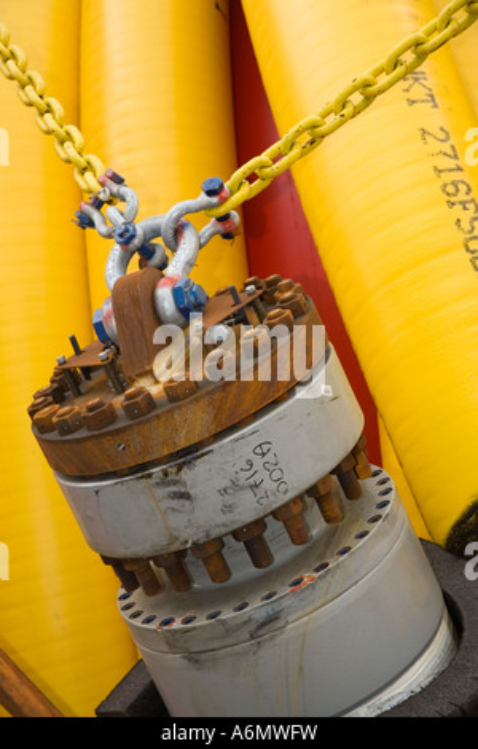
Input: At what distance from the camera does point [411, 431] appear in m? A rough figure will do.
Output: 2.5 m
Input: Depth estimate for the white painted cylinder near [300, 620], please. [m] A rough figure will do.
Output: 2.0 m
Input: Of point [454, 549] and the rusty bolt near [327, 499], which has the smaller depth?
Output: the rusty bolt near [327, 499]
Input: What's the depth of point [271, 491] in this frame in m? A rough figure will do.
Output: 1.9 m
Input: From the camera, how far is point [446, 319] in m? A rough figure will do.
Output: 2.5 m
